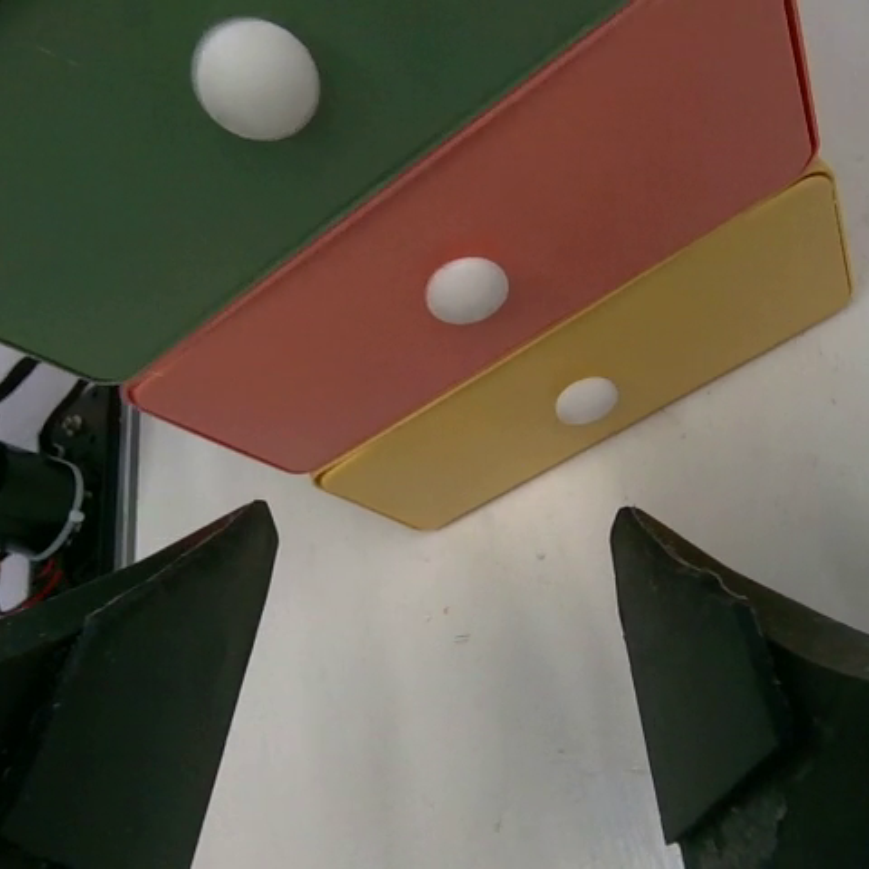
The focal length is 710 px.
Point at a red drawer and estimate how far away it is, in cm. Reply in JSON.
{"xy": [670, 122], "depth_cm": 16.0}
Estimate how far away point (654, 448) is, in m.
0.262
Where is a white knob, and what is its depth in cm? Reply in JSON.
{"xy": [256, 76], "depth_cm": 12.3}
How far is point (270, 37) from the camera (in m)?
0.120
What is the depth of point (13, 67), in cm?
11.9
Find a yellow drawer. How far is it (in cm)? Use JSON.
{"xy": [763, 279], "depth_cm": 21.4}
